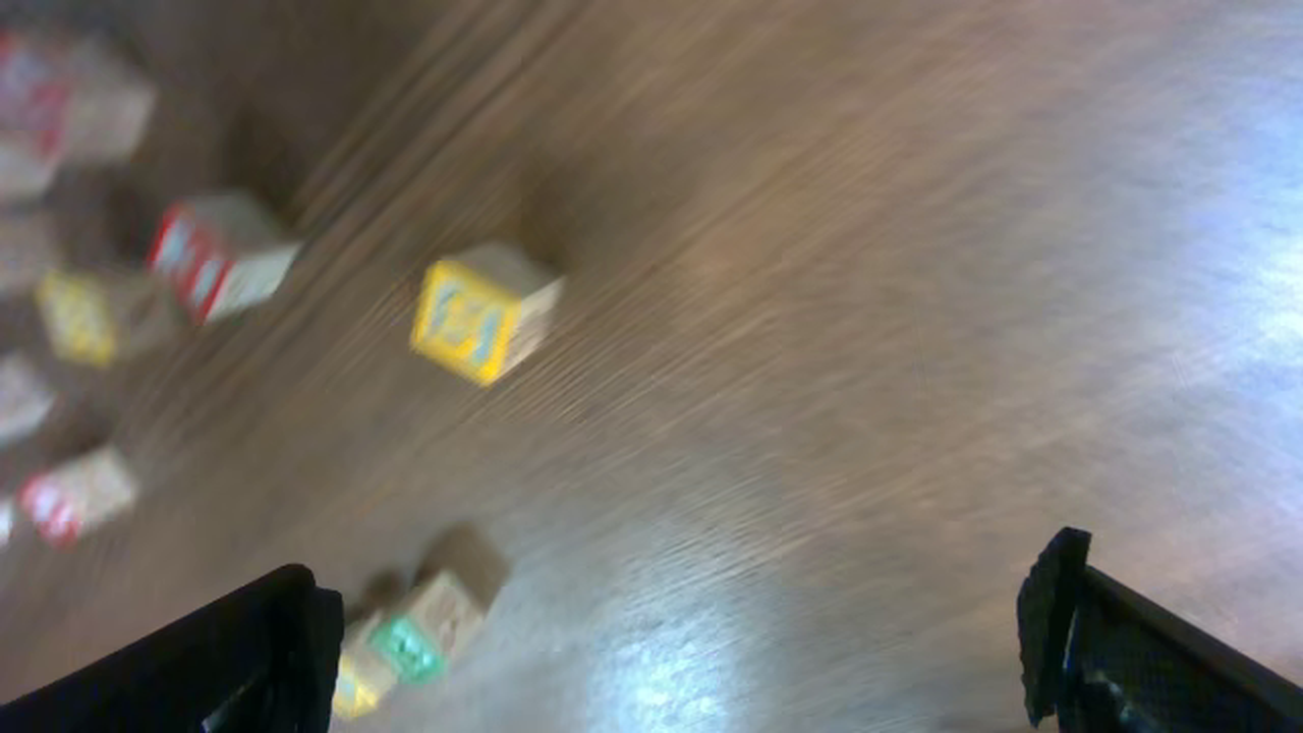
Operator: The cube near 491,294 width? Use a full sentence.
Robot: The cube near 491,294 is approximately 4.3 cm in width.
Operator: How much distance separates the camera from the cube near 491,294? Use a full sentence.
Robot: The distance between the lens and the cube near 491,294 is 19.9 cm.
